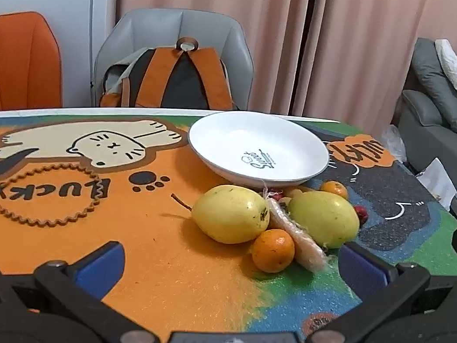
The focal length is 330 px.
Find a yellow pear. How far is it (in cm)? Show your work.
Position in the image: (230, 213)
Opposite edges: (206, 234), (257, 193)
Size in the image = sqrt((257 - 206)^2 + (234 - 193)^2) = 65 px
Real size ≈ 6.5 cm
Distance = focal length * real size / size in the image = 330 * 6.5 / 65 = 33.0 cm
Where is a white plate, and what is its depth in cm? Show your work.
Position in the image: (254, 150)
Opposite edges: (188, 136), (326, 164)
Size in the image = sqrt((326 - 188)^2 + (164 - 136)^2) = 141 px
Real size ≈ 19.6 cm
Distance = focal length * real size / size in the image = 330 * 19.6 / 141 = 45.9 cm
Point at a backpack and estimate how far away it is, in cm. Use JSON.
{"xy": [162, 77], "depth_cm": 81.9}
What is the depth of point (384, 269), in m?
0.10
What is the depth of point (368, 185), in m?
0.48
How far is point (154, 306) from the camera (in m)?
0.26
